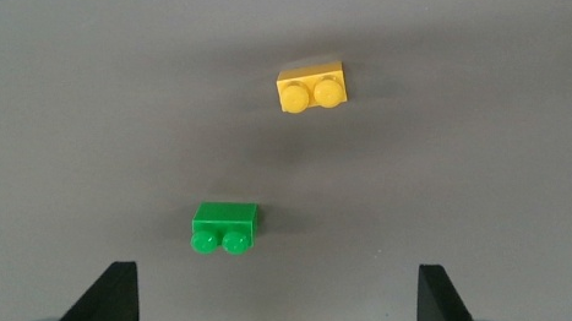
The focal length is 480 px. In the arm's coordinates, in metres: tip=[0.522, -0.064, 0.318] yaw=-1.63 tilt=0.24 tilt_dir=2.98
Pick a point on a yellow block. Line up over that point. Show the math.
Yellow block: at (312, 86)
Going straight down, the gripper lands at: (307, 51)
Offset right in the image ≈ 0.006 m
Offset up in the image ≈ -0.024 m
Image right, in the arm's axes = (cos(yaw), sin(yaw)) = (cos(-1.63), sin(-1.63)) = (-0.059, -0.998)
Image up, in the arm's axes = (-sin(yaw), cos(yaw)) = (0.998, -0.059)
Move = offset right × image right + offset up × image up = 0.006 × (-0.059, -0.998) + (-0.024) × (0.998, -0.059) = (-0.024, -0.005) m
Goal = tip + move = (0.522, -0.064) + (-0.024, -0.005) = (0.498, -0.069) m
Distance to move = √((-0.024)² + (-0.005)²) = 0.025 m
Lined up to begin with (within 0.02 m)? 0.025 ≥ 0.02, so no
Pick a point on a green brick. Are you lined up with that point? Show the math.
Green brick: at (221, 223)
Going straight down, the gripper lands at: (307, 51)
Offset right in the image ≈ -0.091 m
Offset up in the image ≈ -0.171 m
Image right, in the arm's axes = (cos(yaw), sin(yaw)) = (cos(-1.63), sin(-1.63)) = (-0.059, -0.998)
Image up, in the arm's axes = (-sin(yaw), cos(yaw)) = (0.998, -0.059)
Move = offset right × image right + offset up × image up = -0.091 × (-0.059, -0.998) + (-0.171) × (0.998, -0.059) = (-0.165, 0.101) m
Goal = tip + move = (0.522, -0.064) + (-0.165, 0.101) = (0.357, 0.037) m
Distance to move = √((-0.165)² + 0.101²) = 0.193 m
Lined up (within 0.02 m)? 0.193 ≥ 0.02, so no
